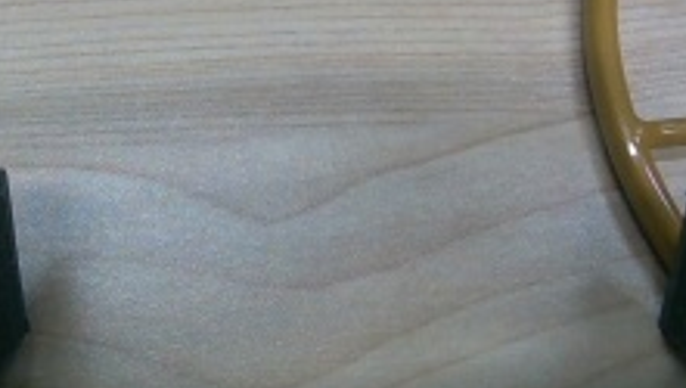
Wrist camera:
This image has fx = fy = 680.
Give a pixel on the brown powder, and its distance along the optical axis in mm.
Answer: Not in frame
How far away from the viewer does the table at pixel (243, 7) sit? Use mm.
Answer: 150
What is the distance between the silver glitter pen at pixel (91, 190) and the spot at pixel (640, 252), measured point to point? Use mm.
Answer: Not in frame
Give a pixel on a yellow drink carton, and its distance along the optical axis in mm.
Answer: Yellow drink carton not visible
